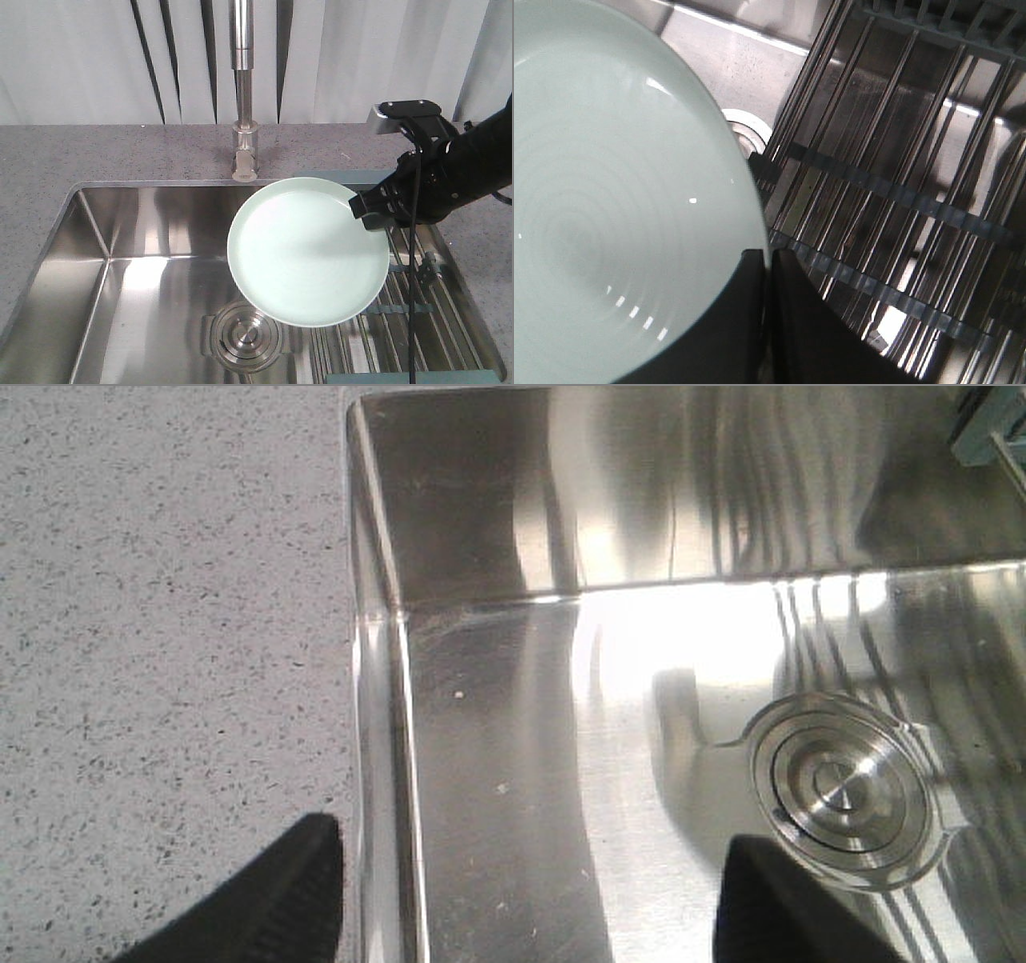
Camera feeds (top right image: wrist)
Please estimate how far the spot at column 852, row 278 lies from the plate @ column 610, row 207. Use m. Close to 0.198 meters.
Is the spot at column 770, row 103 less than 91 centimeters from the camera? Yes.
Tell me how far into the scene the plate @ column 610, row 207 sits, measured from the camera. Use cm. It's roughly 14.8 centimeters from the lens.
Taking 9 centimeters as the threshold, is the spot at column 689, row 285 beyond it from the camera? Yes.
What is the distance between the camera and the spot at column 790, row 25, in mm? Maybe 449 millimeters.
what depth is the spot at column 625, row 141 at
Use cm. The camera is 14.4 centimeters from the spot at column 625, row 141.
